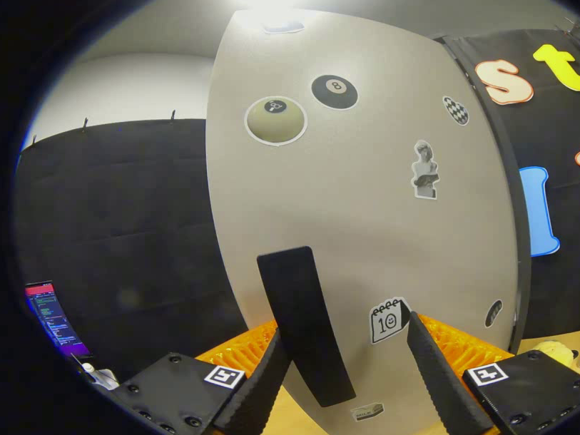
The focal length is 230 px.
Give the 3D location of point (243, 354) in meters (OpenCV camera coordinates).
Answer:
(-0.029, 0.076, 0.097)

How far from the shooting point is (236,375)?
7.2 cm

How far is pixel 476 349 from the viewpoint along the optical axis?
0.066 m

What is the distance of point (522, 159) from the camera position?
40.4cm

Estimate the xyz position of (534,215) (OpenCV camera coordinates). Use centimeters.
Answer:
(67.7, -1.6, 38.8)

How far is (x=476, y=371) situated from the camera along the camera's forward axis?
0.046 m

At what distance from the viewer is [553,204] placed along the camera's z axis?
0.332 m

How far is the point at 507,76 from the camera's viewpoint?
0.365 metres

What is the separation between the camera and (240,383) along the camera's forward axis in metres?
0.069

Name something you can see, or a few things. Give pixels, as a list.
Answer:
- black bar handle [304,324]
- shoe cabinet door [357,202]
- lit phone screen [54,320]

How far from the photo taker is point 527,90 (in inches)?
12.79
